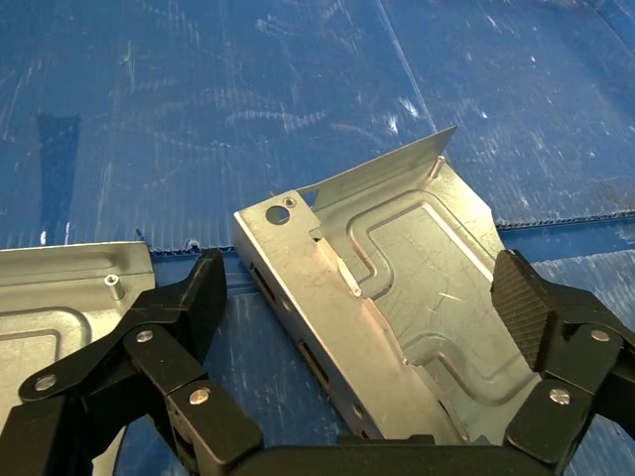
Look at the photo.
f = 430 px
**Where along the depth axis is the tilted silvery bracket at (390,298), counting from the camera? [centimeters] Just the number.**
16.3

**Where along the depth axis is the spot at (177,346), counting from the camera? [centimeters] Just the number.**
10.2

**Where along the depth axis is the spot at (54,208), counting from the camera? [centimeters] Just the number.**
16.4

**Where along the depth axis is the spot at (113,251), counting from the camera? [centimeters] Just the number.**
14.1

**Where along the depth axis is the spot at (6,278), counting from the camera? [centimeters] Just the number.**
13.7

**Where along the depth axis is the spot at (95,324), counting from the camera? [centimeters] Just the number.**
14.2

